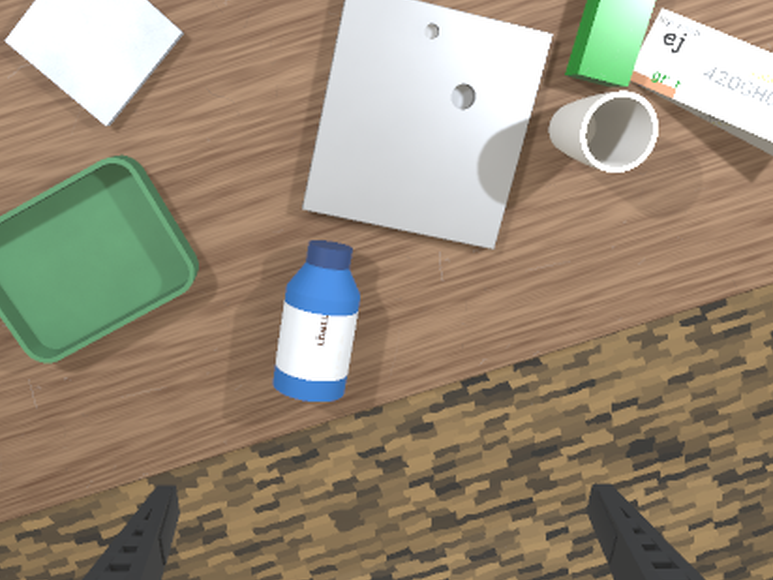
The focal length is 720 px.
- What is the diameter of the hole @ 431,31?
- About 10 mm.
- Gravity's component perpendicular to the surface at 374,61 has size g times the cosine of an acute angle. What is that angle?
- About 0°.
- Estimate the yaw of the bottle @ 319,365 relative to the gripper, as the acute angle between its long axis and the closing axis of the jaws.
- About 81°.
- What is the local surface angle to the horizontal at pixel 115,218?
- About 0°.
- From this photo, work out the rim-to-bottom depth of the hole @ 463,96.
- About 9 mm.
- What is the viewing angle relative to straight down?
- About 16°.
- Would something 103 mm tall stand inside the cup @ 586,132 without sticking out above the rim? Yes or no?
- No.
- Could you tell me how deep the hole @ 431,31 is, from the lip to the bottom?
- About 5 mm.
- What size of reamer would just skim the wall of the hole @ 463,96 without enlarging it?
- About 16 mm.
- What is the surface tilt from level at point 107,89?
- About 0°.
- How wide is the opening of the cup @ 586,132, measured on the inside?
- About 41 mm.
